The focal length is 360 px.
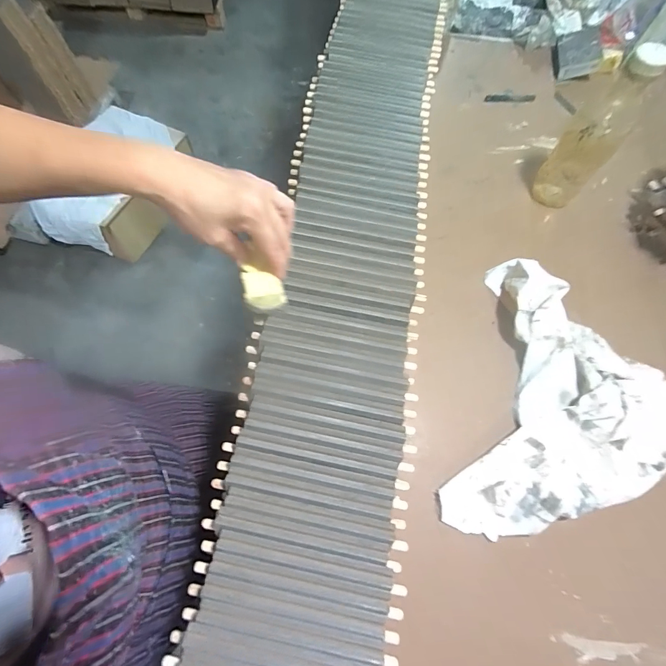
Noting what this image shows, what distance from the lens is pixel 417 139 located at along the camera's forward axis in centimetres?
50.1

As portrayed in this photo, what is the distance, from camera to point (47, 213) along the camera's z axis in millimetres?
1325

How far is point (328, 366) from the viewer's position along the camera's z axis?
0.37 meters

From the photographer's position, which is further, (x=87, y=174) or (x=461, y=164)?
(x=461, y=164)

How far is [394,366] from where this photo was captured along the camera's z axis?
370mm

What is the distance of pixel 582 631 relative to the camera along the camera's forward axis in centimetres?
37.9

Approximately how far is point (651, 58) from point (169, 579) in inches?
29.83

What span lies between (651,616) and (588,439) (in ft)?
0.63

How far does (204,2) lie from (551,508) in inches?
113.12

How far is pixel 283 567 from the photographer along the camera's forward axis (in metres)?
0.30

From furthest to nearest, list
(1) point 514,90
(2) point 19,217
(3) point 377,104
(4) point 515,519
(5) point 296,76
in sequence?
(5) point 296,76 > (2) point 19,217 > (1) point 514,90 > (3) point 377,104 > (4) point 515,519

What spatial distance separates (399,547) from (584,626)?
24.8 centimetres

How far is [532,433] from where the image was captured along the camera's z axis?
0.44 meters

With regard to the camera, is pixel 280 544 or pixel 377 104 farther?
pixel 377 104

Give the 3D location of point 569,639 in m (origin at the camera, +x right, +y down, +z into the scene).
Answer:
(0.250, 0.325, 0.375)

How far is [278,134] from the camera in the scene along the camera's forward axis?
2.10 meters

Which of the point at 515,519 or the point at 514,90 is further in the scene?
the point at 514,90

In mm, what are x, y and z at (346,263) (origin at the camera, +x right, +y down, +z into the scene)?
(15, -80, 417)

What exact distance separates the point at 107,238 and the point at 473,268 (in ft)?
4.78

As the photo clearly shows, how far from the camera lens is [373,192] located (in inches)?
17.97

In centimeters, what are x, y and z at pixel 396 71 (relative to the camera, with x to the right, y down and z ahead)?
(9.3, -38.4, 54.0)

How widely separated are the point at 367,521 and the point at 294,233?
0.31 m

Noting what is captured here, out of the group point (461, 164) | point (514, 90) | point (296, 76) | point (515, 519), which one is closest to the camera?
point (515, 519)
